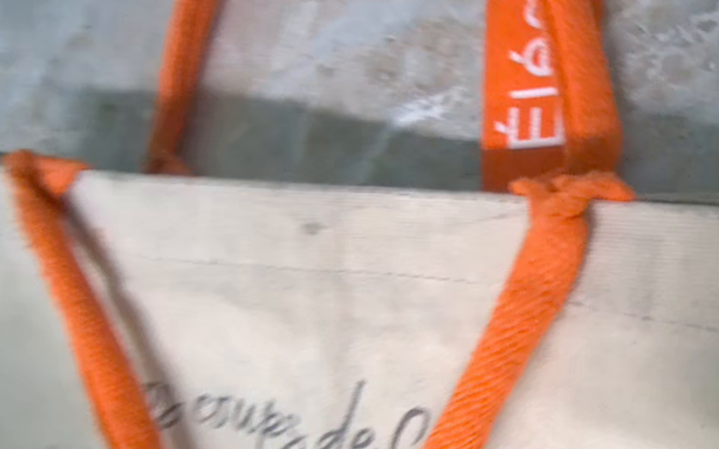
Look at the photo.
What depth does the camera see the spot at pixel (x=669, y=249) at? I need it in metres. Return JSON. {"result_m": 0.124}
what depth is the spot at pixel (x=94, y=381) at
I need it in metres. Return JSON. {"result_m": 0.227}
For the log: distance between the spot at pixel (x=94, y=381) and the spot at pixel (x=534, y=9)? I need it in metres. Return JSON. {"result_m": 0.186}
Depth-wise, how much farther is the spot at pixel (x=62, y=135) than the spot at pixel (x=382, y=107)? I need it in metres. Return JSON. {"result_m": 0.108}
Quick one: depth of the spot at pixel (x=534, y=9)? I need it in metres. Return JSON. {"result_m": 0.187}
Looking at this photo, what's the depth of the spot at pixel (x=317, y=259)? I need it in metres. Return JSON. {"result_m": 0.188}
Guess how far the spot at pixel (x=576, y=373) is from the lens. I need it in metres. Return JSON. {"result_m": 0.141}
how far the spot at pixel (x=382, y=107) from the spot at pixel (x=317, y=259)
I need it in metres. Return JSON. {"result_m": 0.061}
